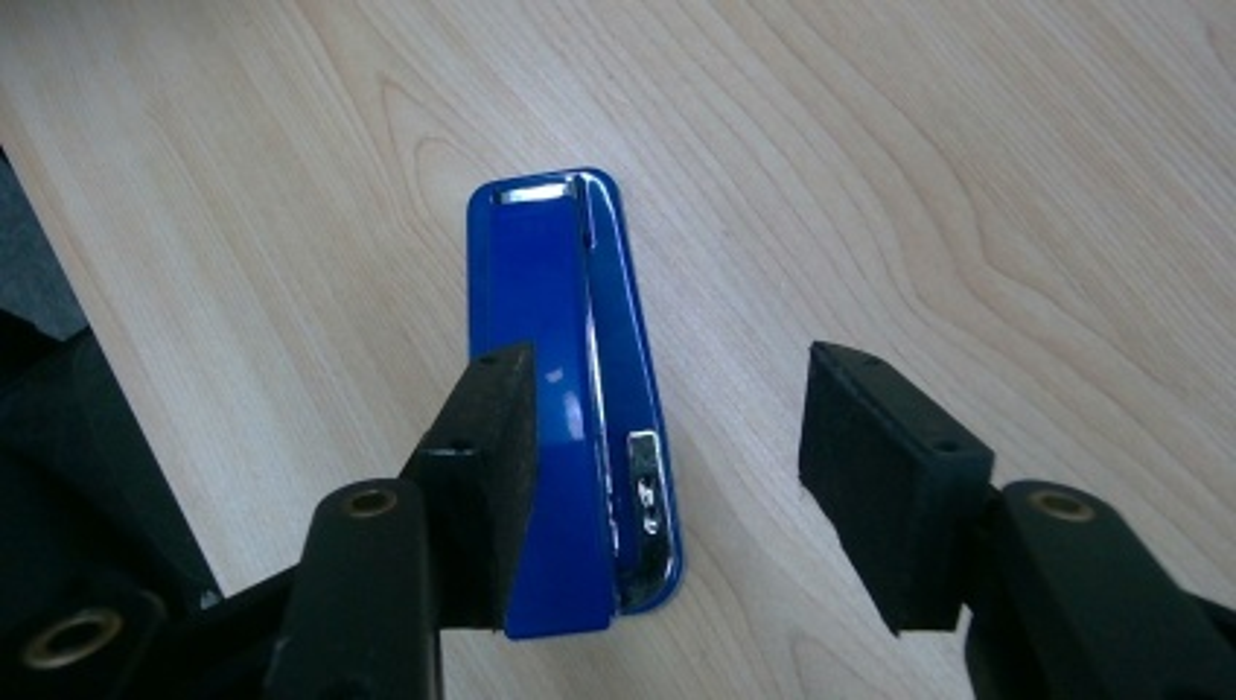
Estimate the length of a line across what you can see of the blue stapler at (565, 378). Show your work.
Real size ~ 13.1 cm
Opposite edges: (539, 177), (599, 628)
Size in pixels = sqrt((599 - 539)**2 + (628 - 177)**2) = 455 px
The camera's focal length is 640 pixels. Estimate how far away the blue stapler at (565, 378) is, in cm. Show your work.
Depth = focal length * real size / size in pixels = 640 * 13.1 / 455 = 18.4 cm
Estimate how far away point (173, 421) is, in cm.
20.3
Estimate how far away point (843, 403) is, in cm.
8.8
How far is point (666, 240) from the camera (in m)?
0.204
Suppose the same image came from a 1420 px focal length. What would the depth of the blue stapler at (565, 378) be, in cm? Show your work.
Depth = focal length * real size / size in pixels = 1420 * 13.1 / 455 = 40.9 cm
